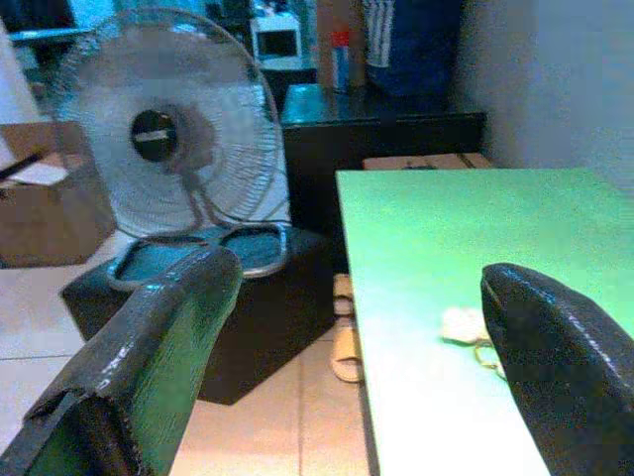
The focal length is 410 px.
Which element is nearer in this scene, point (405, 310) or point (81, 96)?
point (405, 310)

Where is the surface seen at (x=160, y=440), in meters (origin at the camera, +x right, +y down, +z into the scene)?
(-0.027, 0.034, 0.068)

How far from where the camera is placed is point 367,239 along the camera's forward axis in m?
0.50

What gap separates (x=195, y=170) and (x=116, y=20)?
0.28m

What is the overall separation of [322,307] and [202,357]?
0.91 m

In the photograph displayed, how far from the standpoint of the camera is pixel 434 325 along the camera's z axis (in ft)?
1.24

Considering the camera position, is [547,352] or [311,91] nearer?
[547,352]

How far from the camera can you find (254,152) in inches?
29.90

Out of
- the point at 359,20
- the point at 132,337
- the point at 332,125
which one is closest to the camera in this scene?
the point at 132,337

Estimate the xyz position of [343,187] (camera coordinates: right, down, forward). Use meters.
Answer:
(0.035, -0.081, 0.624)

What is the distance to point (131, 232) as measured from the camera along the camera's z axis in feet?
2.62

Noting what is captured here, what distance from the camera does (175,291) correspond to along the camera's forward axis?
75 mm

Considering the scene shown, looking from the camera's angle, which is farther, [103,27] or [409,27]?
[409,27]

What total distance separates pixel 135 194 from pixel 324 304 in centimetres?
48.9

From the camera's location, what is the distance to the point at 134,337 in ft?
0.21

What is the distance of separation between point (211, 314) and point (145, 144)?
682mm

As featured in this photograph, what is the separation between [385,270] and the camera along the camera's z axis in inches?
17.69

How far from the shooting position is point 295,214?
1.05 meters

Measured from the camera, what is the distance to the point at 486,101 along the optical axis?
96.3 centimetres

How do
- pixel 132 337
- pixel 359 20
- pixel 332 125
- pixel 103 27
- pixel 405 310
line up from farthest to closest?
pixel 359 20 → pixel 332 125 → pixel 103 27 → pixel 405 310 → pixel 132 337

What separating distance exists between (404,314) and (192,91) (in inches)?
21.66

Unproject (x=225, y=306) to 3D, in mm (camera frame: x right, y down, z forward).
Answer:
(-22, 16, 95)

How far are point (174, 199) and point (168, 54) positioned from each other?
0.27 metres
